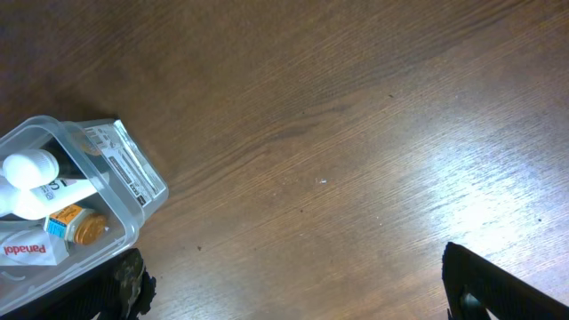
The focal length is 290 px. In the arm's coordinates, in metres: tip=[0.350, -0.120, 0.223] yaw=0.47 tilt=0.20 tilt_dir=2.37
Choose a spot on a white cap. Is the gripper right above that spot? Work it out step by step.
White cap: pixel (30, 167)
Spot straight below the gripper: (296, 140)
Offset right in the image ≈ -0.204 m
Offset up in the image ≈ -0.005 m
Image right, in the arm's axes = (cos(yaw), sin(yaw)) = (cos(0.47), sin(0.47)) = (0.892, 0.453)
Image up, in the arm's axes = (-sin(yaw), cos(yaw)) = (-0.453, 0.892)
Move = offset right · image right + offset up · image up = -0.204 · (0.892, 0.453) + (-0.005) · (-0.453, 0.892) = (-0.180, -0.097) m
New position = tip + move = (0.350, -0.120) + (-0.180, -0.097) = (0.170, -0.217) m
Length of the move = √((-0.180)² + (-0.097)²) = 0.204 m
Lined up (within 0.02 m)? 0.204 ≥ 0.02, so no
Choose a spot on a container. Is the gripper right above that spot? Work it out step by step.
Container: pixel (123, 201)
Spot straight below the gripper: (296, 140)
Offset right in the image ≈ -0.149 m
Offset up in the image ≈ -0.041 m
Image right, in the arm's axes = (cos(yaw), sin(yaw)) = (cos(0.47), sin(0.47)) = (0.892, 0.453)
Image up, in the arm's axes = (-sin(yaw), cos(yaw)) = (-0.453, 0.892)
Move = offset right · image right + offset up · image up = -0.149 · (0.892, 0.453) + (-0.041) · (-0.453, 0.892) = (-0.114, -0.104) m
New position = tip + move = (0.350, -0.120) + (-0.114, -0.104) = (0.236, -0.224) m
Length of the move = √((-0.114)² + (-0.104)²) = 0.154 m
Lined up (within 0.02 m)? 0.154 ≥ 0.02, so no
